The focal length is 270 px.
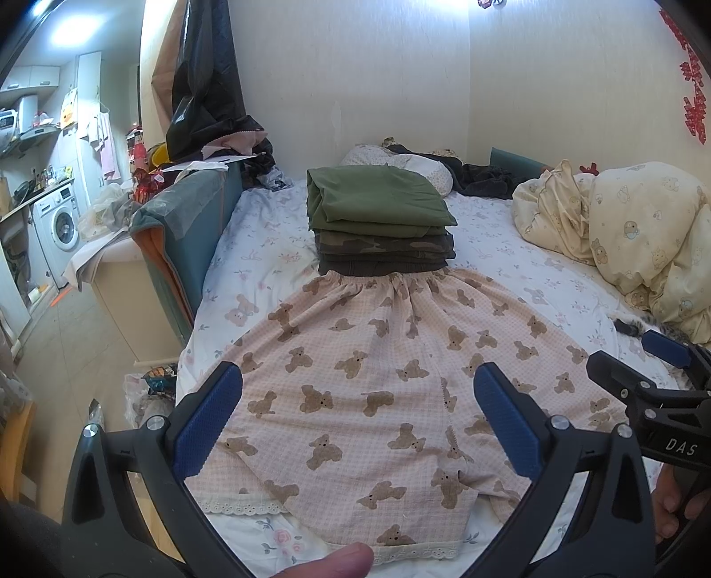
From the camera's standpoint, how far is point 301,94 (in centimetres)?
119.3

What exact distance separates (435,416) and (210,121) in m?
1.212

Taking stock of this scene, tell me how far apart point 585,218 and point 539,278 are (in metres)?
0.306

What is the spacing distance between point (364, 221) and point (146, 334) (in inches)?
28.37

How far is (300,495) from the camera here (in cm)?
20.7

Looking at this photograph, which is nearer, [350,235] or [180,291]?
[180,291]

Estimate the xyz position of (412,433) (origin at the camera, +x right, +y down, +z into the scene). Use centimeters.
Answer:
(6.4, 16.9, 27.8)

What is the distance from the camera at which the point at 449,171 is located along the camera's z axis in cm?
120.3

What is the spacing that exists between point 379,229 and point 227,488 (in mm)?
469

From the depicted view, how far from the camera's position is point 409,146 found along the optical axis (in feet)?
5.029

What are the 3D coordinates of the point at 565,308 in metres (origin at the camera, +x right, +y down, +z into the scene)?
(0.455, 0.047, 0.468)

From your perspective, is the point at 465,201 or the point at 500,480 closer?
the point at 500,480

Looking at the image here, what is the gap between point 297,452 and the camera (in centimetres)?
25.4

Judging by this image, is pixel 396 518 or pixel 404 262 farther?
pixel 404 262

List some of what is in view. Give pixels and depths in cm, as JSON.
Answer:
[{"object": "teal headboard", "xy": [187, 231], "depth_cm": 39.9}]

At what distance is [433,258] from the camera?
0.558 meters

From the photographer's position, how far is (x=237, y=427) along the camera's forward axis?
0.270m

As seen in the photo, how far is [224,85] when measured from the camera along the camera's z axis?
0.846m
